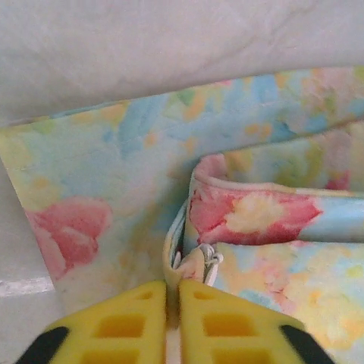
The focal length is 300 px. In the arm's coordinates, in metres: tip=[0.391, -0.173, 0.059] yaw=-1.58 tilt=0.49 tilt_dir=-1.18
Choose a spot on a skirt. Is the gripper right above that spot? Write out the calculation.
Skirt: pixel (121, 153)
Where the gripper would land: (135, 249)
Offset right in the image ≈ -0.004 m
Offset up in the image ≈ 0.040 m
Image right, in the arm's axes = (cos(yaw), sin(yaw)) = (cos(-1.58), sin(-1.58)) = (-0.009, -1.000)
Image up, in the arm's axes = (-sin(yaw), cos(yaw)) = (1.000, -0.009)
Move = offset right · image right + offset up · image up = -0.004 · (-0.009, -1.000) + 0.040 · (1.000, -0.009) = (0.040, 0.004) m
Target = tip + move = (0.391, -0.173) + (0.040, 0.004) = (0.431, -0.169) m
Distance to move = √(0.040² + 0.004²) = 0.040 m
Lined up (within 0.02 m)? 0.040 ≥ 0.02, so no
